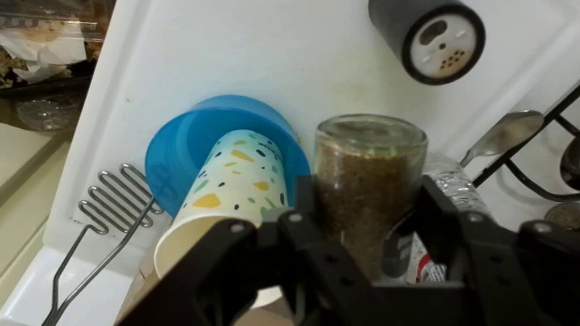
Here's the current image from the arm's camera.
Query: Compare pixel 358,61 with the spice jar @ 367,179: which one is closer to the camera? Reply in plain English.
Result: Between pixel 358,61 and the spice jar @ 367,179, the one that comes first in depth is the spice jar @ 367,179.
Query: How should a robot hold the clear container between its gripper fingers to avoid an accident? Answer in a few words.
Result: Firmly but gently, without squeezing too hard
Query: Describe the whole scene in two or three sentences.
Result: A dark gripper holds a clear jar of brownish contents above a white surface. Around it are a blue cup, a pale cup with a colourful speckled pattern, a metal masher with a wavy head, and a dark container with holes in its top. Part of a black metal grate shows at the right, and a see-through container is in the upper left corner.
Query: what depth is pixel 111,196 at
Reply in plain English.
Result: The depth of pixel 111,196 is 34.3 cm.
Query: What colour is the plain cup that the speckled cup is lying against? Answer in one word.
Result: Blue
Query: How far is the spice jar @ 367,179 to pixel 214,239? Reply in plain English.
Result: A string stretched from the spice jar @ 367,179 to pixel 214,239 would measure 5.7 cm.
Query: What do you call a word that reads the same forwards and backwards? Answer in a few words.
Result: A palindrome
